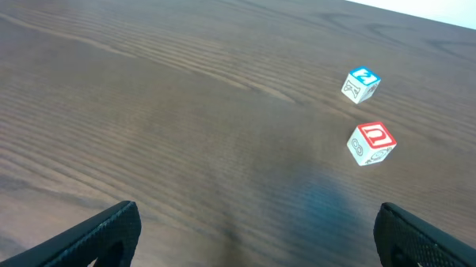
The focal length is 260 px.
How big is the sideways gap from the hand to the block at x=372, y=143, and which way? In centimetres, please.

11.3 cm right.

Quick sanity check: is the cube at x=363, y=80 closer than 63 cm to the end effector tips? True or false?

True

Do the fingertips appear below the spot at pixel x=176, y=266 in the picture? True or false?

False.

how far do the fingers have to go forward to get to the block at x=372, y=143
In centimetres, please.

Approx. 14.2 cm.

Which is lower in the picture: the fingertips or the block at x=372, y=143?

The fingertips.

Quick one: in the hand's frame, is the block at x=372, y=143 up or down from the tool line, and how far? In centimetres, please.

5.1 cm down.

